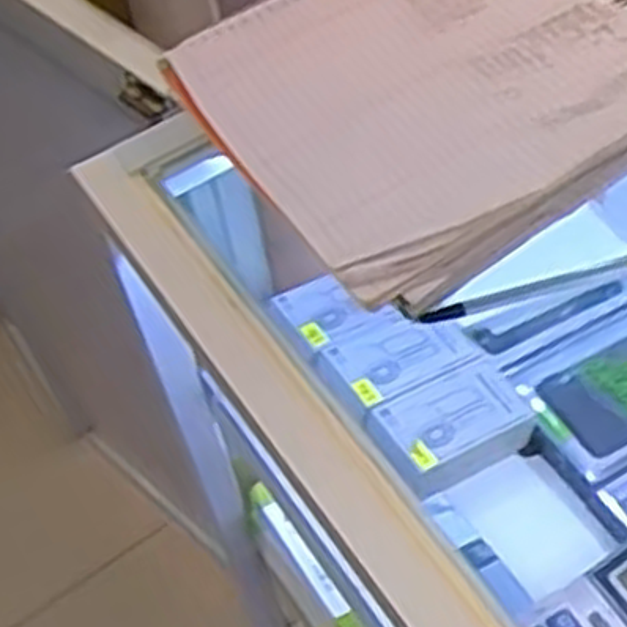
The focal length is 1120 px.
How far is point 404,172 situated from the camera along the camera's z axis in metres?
0.566

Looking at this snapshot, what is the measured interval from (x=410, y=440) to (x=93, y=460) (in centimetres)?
117.6

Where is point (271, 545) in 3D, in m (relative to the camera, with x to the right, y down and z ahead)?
(-0.034, 0.196, 0.963)

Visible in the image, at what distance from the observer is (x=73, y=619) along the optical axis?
5.562 feet

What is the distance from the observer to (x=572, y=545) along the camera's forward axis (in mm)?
739

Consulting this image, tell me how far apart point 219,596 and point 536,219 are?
1187 mm

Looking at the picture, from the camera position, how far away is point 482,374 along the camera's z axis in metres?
0.775

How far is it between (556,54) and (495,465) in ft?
0.987

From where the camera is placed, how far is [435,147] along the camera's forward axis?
0.571 metres

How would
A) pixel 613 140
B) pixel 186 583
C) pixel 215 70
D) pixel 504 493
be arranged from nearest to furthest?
pixel 613 140 < pixel 215 70 < pixel 504 493 < pixel 186 583

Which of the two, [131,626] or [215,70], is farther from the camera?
[131,626]

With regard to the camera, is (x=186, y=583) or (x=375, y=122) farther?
(x=186, y=583)

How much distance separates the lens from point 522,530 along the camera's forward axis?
0.746 m

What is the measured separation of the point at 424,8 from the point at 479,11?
3.2 cm

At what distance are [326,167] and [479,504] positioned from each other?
290 millimetres

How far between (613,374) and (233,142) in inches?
14.01

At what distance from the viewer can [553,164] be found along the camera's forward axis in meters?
0.543

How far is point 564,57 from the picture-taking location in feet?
1.945

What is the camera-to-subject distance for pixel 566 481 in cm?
76.4

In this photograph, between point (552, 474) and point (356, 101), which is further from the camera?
point (552, 474)

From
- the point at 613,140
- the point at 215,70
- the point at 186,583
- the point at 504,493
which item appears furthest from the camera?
the point at 186,583

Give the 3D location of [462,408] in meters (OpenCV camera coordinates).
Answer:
(0.101, 0.064, 0.757)

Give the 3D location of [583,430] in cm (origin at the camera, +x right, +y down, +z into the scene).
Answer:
(18.8, 8.2, 77.5)
